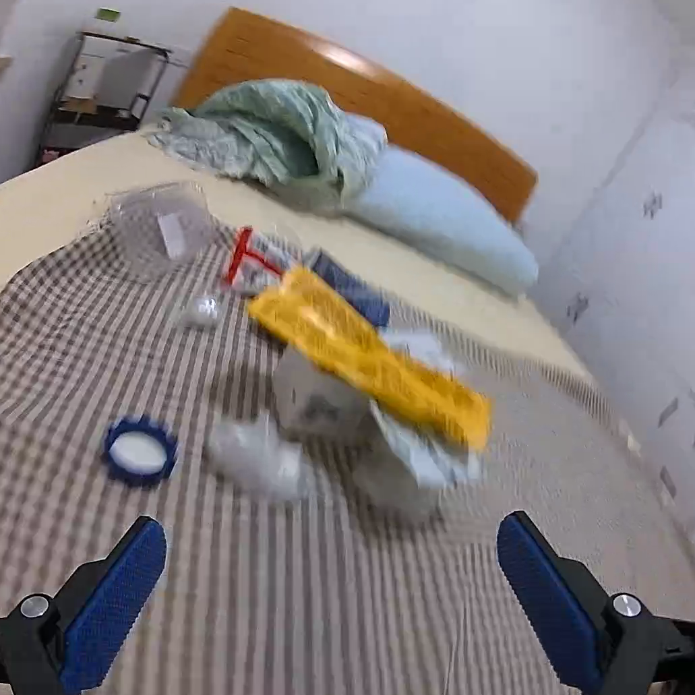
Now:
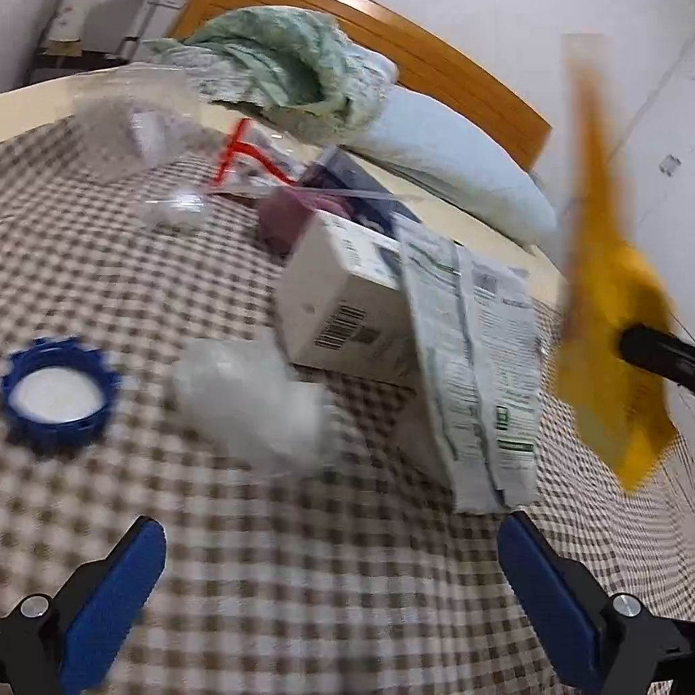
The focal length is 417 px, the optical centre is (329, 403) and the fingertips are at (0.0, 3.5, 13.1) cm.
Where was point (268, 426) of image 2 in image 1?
[267, 471]
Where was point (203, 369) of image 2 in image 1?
[227, 437]
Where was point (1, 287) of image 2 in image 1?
[82, 373]
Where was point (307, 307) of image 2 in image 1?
[293, 392]
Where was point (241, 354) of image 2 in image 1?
[251, 425]
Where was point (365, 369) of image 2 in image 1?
[335, 434]
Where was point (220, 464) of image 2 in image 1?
[238, 494]
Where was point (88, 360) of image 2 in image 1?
[156, 430]
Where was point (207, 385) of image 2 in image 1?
[230, 447]
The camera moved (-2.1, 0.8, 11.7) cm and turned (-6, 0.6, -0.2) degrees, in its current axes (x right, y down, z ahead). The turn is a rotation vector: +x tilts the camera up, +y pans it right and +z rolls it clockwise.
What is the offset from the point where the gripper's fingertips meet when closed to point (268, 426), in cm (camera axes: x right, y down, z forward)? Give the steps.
Same point in image 1: (267, 471)
Lens distortion: small
Corrected for the turn = (267, 471) rotated by (6, -0.6, 0.2) degrees = (263, 427)
Disparity in x = 263 - 268 = -5 px, too small to triangulate
Depth ~ 17.0 cm
Right of the camera = (x - centre x) * depth / focal length = (268 - 329) * 17.0 / 417 = -2.5 cm
Down from the camera = (y - centre y) * depth / focal length = (426 - 403) * 17.0 / 417 = 0.9 cm
Offset = (right, down, depth) - fingertips = (-2.5, 0.9, 17.0) - (0.0, 3.5, 13.1) = (-2.5, -2.6, 3.9) cm
Would the fingertips close on that exact spot? no
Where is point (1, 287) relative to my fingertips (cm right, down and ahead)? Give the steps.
Same point in image 1: (82, 373)
Lens distortion: too large to triangulate
Depth ~ 16.4 cm
Right of the camera ~ -17.5 cm
Down from the camera ~ -6.2 cm
Offset = (right, down, depth) - fingertips = (-17.5, -6.2, 16.4) - (0.0, 3.5, 13.1) = (-17.5, -9.7, 3.3) cm
Would the fingertips close on that exact spot? no
